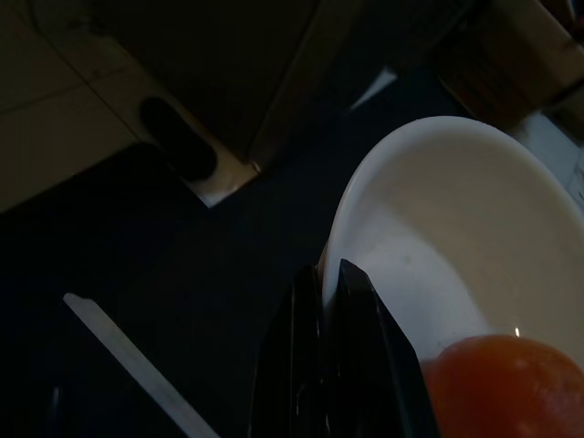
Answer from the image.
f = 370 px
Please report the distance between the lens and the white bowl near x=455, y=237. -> roughly 15.8 cm
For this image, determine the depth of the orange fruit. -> roughly 11.1 cm
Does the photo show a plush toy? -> no
